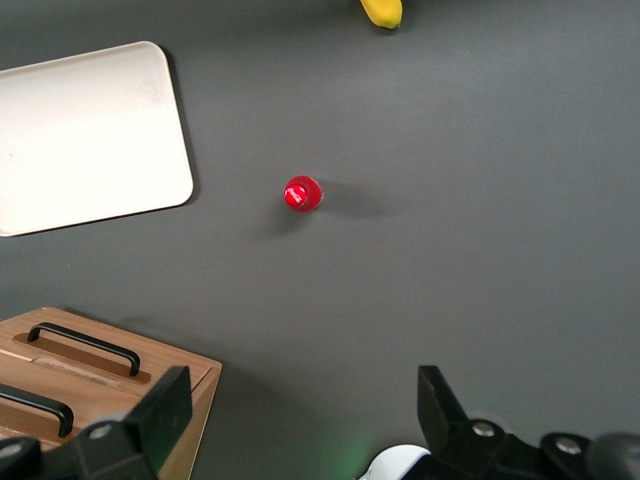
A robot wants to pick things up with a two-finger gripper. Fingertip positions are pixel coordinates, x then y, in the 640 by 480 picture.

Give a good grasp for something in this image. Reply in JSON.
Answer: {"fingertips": [[298, 175], [307, 217]]}

